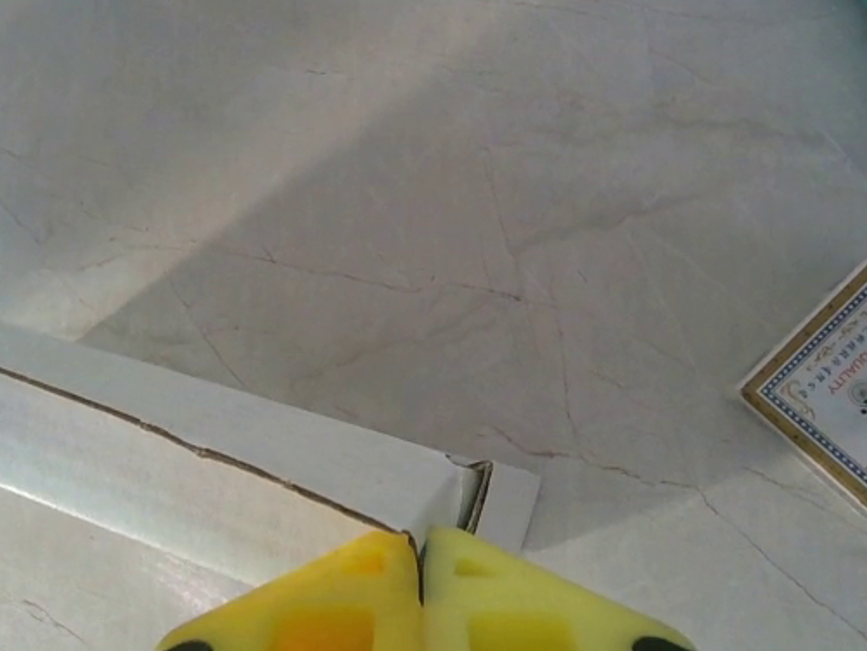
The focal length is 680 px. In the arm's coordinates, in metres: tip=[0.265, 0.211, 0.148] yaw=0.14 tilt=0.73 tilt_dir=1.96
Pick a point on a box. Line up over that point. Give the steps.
Box: pixel (864, 386)
Where the gripper would land: (511, 515)
Gap right in the picture ≈ 0.102 m
Gap up in the picture ≈ 0.035 m
Picture right, in the arm's axes = (cos(yaw), sin(yaw)) = (cos(0.14), sin(0.14)) = (0.990, 0.140)
Picture up, in the arm's axes = (-sin(yaw), cos(yaw)) = (-0.140, 0.990)
Move = gap right × picture right + gap up × picture up = 0.102 × (0.990, 0.140) + 0.035 × (-0.140, 0.990) = (0.096, 0.049) m
New position = tip + move = (0.265, 0.211) + (0.096, 0.049) = (0.361, 0.260) m
Distance to move = √(0.096² + 0.049²) = 0.108 m
Lined up already (within 0.02 m)? 0.108 ≥ 0.02, so no
